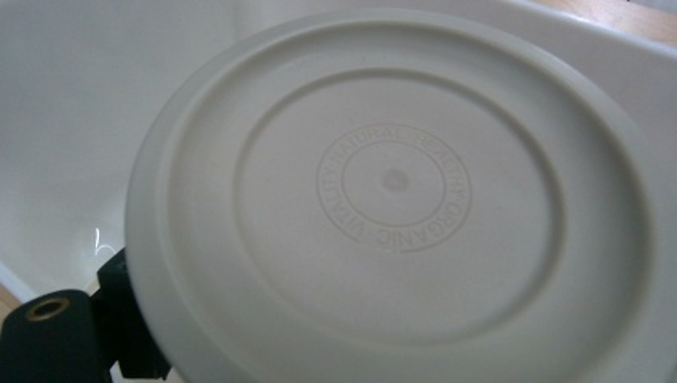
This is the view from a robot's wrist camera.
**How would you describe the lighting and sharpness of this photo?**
Dim and slightly soft

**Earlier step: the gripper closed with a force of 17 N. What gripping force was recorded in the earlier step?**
The recorded gripping force was 17 N.

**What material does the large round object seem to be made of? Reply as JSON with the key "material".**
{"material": "plastic"}

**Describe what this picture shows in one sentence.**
A pale round plate-like object with a circular stamp of embossed lettering fills much of the view, with a black gripper part at the lower left and a smooth white surface behind it.

**What's the camera depth reading for the round white plate at (391, 198)?**
3 inches

